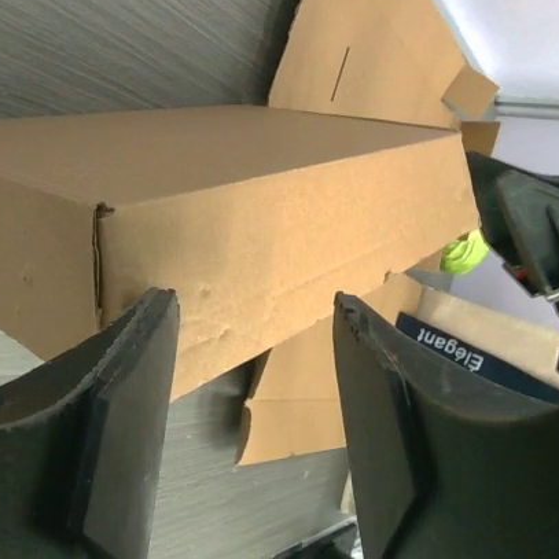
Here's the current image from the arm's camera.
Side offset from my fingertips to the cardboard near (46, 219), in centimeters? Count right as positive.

-6.2

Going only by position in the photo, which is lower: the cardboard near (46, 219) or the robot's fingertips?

the robot's fingertips

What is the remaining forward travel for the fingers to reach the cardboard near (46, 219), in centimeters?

2.5

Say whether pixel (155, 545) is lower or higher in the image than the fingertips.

lower

